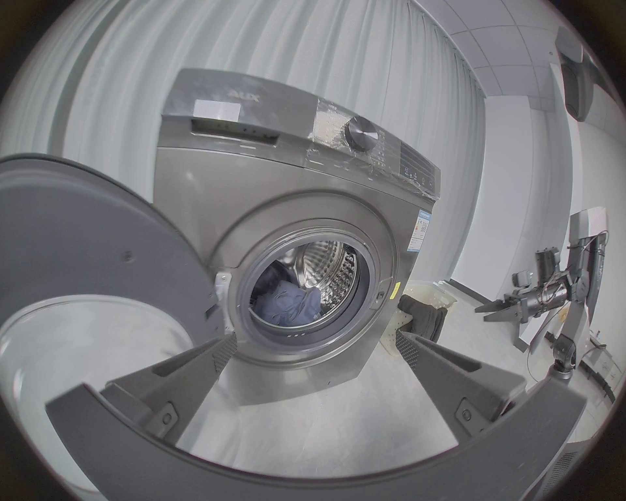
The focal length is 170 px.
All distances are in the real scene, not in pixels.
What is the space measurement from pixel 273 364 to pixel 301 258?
36.7 centimetres

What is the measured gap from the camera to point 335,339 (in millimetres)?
432

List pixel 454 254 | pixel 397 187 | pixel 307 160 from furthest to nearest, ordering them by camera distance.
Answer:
pixel 454 254 > pixel 397 187 > pixel 307 160

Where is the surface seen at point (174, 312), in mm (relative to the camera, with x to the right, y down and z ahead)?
(-149, 68, 146)

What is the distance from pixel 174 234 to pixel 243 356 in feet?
1.091

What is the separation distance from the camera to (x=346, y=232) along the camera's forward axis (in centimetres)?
32.3

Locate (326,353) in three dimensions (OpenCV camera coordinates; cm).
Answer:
(3.9, 29.9, 44.4)

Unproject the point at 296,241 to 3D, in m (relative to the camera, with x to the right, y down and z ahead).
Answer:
(-0.027, -0.014, 0.286)

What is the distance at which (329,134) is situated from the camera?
8.90 inches

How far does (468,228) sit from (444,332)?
5.068 feet

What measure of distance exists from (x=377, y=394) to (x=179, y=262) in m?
0.840

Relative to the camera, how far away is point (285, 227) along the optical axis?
0.276m

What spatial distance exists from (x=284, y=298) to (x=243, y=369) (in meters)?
0.240

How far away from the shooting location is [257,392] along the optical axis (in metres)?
0.406

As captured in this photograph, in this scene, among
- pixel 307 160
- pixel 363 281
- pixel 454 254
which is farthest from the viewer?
pixel 454 254

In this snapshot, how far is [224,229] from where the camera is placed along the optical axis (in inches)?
9.16

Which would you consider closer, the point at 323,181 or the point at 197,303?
the point at 197,303

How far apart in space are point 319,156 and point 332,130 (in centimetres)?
4.6

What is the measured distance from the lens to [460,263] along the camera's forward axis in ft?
6.017

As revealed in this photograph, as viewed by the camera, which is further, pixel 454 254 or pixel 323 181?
pixel 454 254

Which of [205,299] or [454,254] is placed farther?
[454,254]

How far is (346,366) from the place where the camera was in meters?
0.523

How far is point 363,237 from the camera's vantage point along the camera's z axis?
0.347 metres
